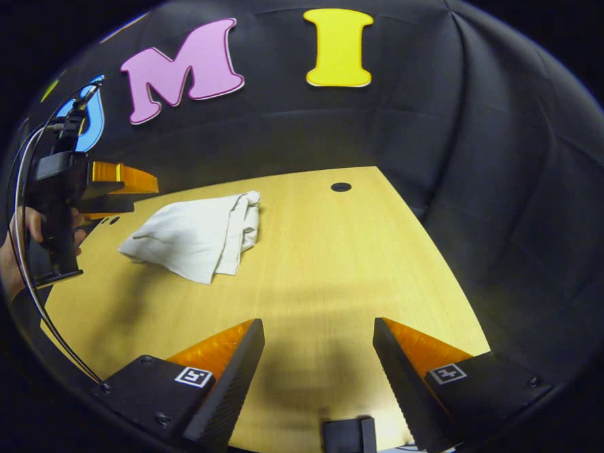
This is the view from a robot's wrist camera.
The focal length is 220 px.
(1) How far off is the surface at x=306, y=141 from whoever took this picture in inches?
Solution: 23.4 inches.
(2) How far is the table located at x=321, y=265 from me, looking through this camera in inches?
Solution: 13.8 inches.
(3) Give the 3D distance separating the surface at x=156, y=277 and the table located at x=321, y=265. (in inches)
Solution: 13.6 inches.
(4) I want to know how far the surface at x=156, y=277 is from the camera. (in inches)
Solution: 14.6 inches.
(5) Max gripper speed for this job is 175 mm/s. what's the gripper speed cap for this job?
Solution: 175 mm/s
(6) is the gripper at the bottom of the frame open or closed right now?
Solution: open, jaws apart
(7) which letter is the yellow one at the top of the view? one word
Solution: I
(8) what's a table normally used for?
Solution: It gives a flat raised surface to put things on or work at.
